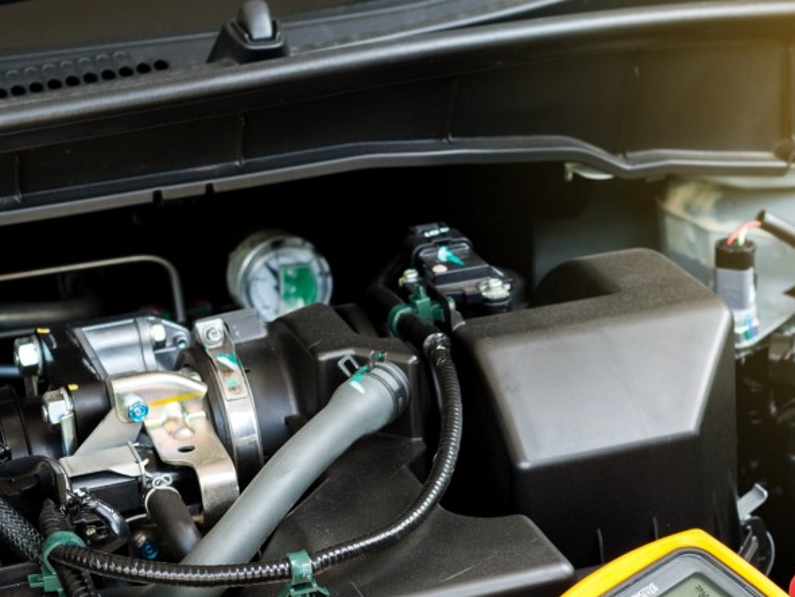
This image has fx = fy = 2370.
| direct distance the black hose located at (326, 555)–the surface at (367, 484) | 8 cm |
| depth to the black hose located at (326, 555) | 80 cm |
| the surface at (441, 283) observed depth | 95 cm |
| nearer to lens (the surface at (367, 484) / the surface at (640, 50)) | the surface at (367, 484) |
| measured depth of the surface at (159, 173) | 99 cm |
